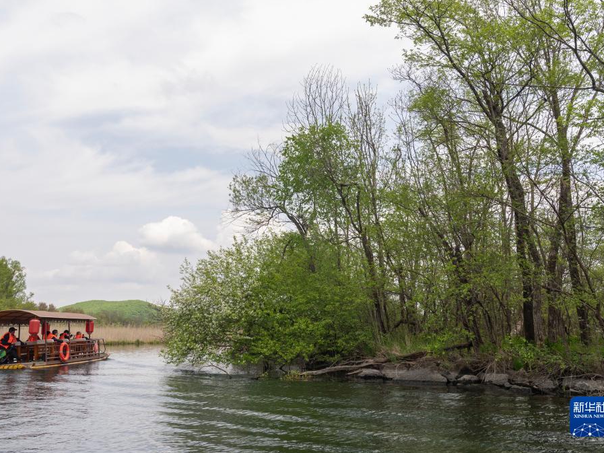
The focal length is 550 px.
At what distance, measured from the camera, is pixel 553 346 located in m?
19.7

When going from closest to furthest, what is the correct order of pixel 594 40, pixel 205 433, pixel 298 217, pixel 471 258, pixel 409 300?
pixel 205 433 < pixel 594 40 < pixel 471 258 < pixel 409 300 < pixel 298 217

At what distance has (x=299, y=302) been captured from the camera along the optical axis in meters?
26.1

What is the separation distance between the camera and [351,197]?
2886cm

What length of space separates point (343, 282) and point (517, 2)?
45.9 feet

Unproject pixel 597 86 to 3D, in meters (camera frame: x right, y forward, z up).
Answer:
(9.77, 18.58, 4.63)

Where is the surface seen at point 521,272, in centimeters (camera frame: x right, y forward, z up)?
(756, 1927, -158)

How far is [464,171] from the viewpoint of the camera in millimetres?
23496

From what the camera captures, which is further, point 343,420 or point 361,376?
point 361,376

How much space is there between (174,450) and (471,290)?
14169 mm

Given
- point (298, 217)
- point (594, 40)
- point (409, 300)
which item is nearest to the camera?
point (594, 40)

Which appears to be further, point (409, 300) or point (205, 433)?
point (409, 300)

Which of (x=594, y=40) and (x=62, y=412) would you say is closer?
(x=62, y=412)

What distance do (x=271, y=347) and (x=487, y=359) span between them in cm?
913

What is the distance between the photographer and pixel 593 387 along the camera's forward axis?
17.5 metres

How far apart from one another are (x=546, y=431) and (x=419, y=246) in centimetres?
1066

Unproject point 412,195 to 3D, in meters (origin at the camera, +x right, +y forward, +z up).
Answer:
(4.63, 23.35, 1.30)

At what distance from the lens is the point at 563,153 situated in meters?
17.8

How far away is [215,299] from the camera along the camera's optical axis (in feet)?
85.5

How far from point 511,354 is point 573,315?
115 inches

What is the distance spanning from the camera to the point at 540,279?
19024 mm

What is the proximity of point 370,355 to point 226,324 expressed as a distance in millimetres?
7040

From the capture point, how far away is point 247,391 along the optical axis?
786 inches
